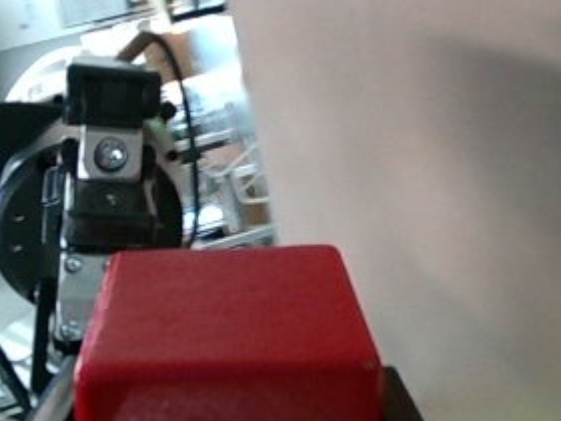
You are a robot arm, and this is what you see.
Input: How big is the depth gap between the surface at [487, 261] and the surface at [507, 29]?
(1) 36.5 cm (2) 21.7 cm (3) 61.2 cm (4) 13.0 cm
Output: (4) 13.0 cm
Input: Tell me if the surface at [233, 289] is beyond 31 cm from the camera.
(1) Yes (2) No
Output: (2) No
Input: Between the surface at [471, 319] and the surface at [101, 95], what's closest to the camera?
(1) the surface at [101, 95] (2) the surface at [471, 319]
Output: (1) the surface at [101, 95]
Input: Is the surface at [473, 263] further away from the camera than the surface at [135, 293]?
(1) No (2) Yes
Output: (2) Yes
